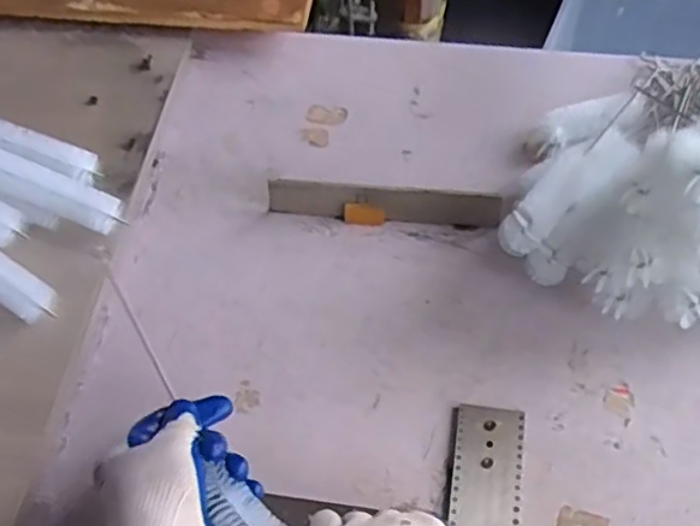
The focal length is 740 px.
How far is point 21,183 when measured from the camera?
0.636 metres

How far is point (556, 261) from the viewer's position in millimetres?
584

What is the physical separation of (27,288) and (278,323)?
0.642ft

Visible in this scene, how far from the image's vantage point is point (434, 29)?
158.2cm

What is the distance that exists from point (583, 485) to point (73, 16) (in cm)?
66.2

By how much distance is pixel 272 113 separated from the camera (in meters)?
0.753

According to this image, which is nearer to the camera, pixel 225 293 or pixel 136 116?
pixel 225 293

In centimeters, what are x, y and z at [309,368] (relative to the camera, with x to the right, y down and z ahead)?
(-3.2, 8.5, 57.7)

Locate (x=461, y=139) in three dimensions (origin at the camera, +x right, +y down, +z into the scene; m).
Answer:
(0.107, -0.115, 0.736)

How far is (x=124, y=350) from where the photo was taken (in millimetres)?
613

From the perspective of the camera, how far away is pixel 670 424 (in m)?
0.543

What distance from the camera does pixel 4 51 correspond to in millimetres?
788

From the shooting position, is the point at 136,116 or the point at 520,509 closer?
the point at 520,509

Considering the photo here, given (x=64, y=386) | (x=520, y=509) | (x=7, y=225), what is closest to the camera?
(x=520, y=509)

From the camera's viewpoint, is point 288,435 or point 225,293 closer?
point 288,435

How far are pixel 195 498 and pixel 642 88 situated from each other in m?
0.553

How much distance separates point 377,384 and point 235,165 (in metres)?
0.267

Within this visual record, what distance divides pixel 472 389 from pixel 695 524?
0.594 feet

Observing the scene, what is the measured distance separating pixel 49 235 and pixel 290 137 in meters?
0.242

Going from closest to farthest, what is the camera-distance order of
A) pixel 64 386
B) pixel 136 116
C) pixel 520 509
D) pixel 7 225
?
pixel 520 509
pixel 64 386
pixel 7 225
pixel 136 116

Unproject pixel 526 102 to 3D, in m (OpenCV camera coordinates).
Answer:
(0.175, -0.154, 0.763)

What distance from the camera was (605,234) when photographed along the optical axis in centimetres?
56.8

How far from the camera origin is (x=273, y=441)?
0.537 m
